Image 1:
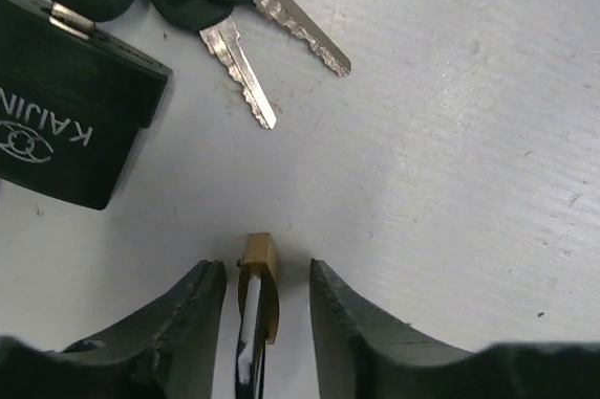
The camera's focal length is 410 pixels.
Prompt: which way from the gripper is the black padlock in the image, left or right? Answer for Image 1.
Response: left

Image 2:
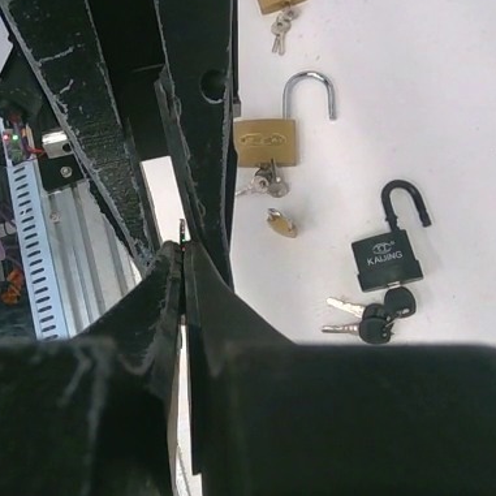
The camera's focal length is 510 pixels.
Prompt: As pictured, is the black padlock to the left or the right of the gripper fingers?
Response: right

